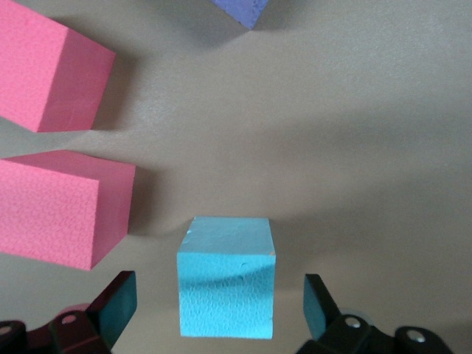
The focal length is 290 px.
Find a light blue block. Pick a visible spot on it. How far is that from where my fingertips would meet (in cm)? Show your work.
Where the fingertips would meet: pixel (220, 288), depth ≈ 16.4 cm
Light blue block: pixel (226, 276), depth ≈ 17.0 cm
Ahead = object depth - fingertip depth = 17.0 - 16.4 = 0.6 cm
Right of the fingertips ≈ 0.3 cm
Down from the fingertips ≈ -0.5 cm
Distance = √(ahead² + right² + down²) = √(0.6² + 0.3² + (-0.5)²) = 0.8 cm
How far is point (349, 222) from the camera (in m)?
0.23
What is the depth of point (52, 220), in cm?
16.9
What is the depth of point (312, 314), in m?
0.13
